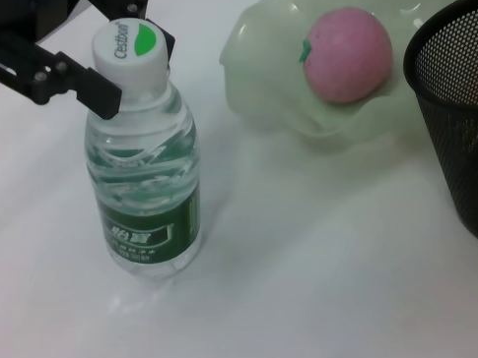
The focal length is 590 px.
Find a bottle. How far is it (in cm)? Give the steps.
Location: (144, 179)
Opposite edges: (85, 148), (198, 147)
Span in the image = sqrt((198 - 85)^2 + (148 - 147)^2) = 113 px
Real span ≈ 5.7 cm
Depth = focal length * real span / span in the image = 590 * 5.7 / 113 = 29.8 cm
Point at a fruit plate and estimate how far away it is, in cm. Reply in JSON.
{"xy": [274, 105], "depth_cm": 40.0}
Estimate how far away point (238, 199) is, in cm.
41.1
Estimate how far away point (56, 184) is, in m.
0.520
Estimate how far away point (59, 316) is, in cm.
40.5
